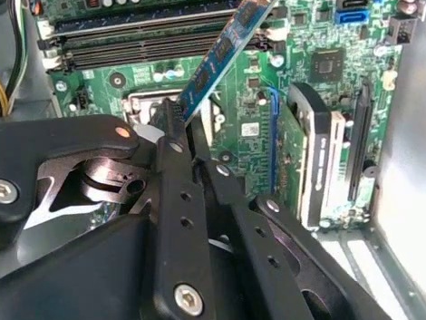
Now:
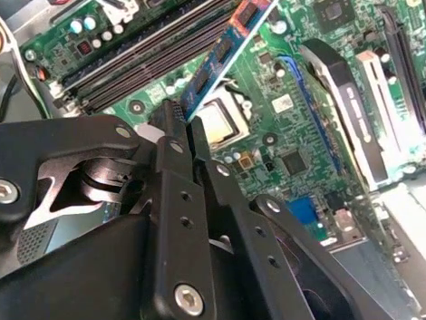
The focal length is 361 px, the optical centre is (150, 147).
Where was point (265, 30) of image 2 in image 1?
[264, 58]
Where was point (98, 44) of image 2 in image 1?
[108, 4]
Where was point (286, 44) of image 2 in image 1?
[276, 78]
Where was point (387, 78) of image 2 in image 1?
[343, 141]
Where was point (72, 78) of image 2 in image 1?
[66, 25]
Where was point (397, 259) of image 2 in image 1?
hidden
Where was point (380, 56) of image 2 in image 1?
[346, 120]
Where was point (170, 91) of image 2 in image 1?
[158, 78]
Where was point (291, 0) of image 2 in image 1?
[297, 41]
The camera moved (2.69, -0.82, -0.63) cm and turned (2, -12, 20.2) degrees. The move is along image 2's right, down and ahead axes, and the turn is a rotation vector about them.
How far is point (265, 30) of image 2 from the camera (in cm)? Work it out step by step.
In image 1: (264, 58)
Lens distortion: small
Corrected for the turn = (264, 58) rotated by (-2, 12, -20.2) degrees = (311, 14)
Parallax in x = 311 − 265 = 46 px
Pixels from centre = 311 − 150 = 161 px
Depth = (focal length × move right − pixels from centre × move ahead) / parallax = (361 × 2.69 − 161 × (-0.63)) / 46 = (971.09 − (-101.43)) / 46 = 1072.52 / 46 = 23.3 cm
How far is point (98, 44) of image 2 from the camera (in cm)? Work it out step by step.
In image 1: (108, 4)
Lens distortion: small
Corrected for the turn = (108, 4) rotated by (-2, 12, -20.2) degrees = (139, 30)
Parallax in x = 139 − 98 = 41 px
Pixels from centre = 139 − 150 = -11 px
Depth = (focal length × move right − pixels from centre × move ahead) / parallax = (361 × 2.69 − (-11) × (-0.63)) / 41 = (971.09 − 6.93) / 41 = 964.16 / 41 = 23.5 cm
